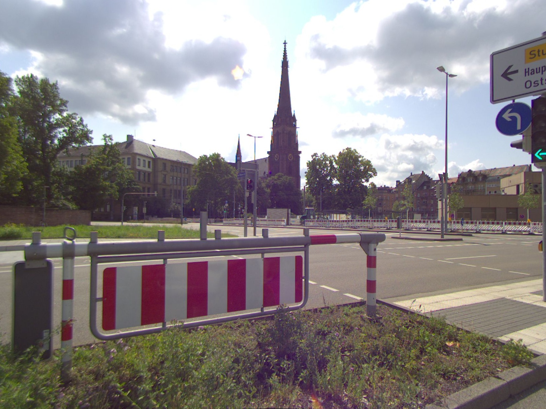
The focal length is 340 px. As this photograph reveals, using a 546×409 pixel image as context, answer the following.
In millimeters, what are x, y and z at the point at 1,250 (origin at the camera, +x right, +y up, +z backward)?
(-8767, -1443, -10973)

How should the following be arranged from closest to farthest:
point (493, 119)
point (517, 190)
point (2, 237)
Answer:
point (493, 119) < point (2, 237) < point (517, 190)

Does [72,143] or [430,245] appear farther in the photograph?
[72,143]

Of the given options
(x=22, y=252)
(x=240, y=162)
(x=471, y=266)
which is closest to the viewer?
(x=471, y=266)

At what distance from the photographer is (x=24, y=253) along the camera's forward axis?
34.4ft

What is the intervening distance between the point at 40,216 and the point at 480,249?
146ft

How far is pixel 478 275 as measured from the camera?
723 cm

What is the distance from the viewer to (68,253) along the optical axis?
10540 mm

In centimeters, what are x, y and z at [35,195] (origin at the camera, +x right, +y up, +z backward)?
(-4562, 169, -6525)

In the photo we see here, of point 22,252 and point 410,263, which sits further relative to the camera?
point 22,252

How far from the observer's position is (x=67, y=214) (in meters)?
44.9

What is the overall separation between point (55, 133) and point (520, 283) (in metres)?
63.6

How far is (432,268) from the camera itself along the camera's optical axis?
345 inches

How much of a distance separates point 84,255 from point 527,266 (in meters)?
12.9

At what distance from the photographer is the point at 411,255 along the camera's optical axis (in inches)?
443

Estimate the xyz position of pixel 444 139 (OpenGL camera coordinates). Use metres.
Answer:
(13.52, 4.93, -26.29)

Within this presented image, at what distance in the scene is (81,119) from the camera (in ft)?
180

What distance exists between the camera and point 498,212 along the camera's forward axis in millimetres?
45595

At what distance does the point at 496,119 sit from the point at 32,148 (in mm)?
62724

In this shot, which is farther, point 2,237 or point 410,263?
point 2,237

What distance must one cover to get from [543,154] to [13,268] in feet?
35.9

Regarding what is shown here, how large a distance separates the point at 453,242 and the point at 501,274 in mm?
8912

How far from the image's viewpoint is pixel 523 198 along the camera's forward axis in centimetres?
3872
